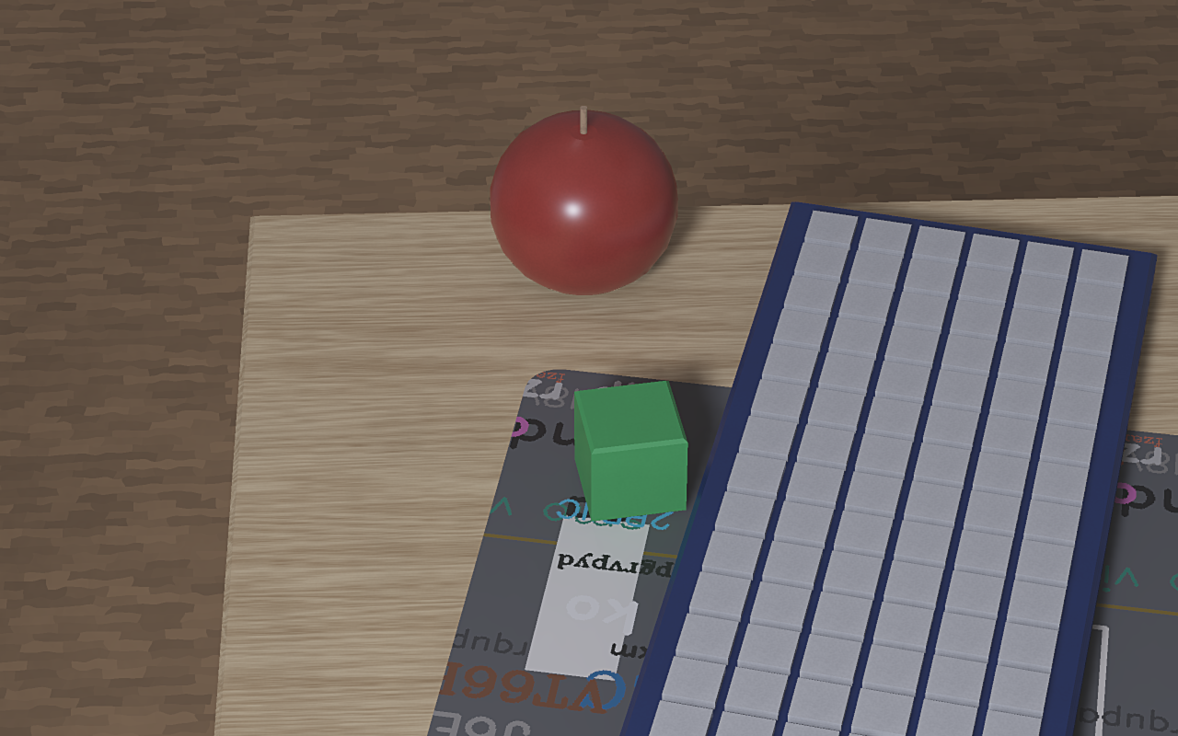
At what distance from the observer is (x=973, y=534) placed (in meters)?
1.031

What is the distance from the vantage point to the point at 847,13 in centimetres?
277.5

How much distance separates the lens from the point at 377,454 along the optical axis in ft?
3.567

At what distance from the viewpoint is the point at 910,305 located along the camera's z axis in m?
1.119

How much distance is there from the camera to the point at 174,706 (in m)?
2.154

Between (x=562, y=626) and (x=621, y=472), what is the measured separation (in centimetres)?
5.6

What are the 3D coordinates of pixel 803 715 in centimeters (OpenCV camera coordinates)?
(6.3, 10.3, 97.2)

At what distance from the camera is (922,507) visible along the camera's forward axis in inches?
41.00

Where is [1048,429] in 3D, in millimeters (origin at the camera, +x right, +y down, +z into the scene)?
(149, 20, 1070)

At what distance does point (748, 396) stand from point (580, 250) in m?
0.079

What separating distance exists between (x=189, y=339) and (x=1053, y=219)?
4.398 feet

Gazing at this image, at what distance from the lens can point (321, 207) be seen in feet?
8.424

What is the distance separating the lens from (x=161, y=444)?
92.62 inches

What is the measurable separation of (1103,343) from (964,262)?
2.51 inches

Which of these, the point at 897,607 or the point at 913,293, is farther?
the point at 913,293

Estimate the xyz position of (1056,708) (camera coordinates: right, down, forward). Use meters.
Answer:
(0.139, 0.101, 0.978)

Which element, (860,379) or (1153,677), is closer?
(1153,677)

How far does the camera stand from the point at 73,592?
88.04 inches

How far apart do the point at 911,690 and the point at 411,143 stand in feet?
5.549

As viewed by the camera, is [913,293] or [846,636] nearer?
[846,636]

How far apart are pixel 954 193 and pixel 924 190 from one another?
24 mm
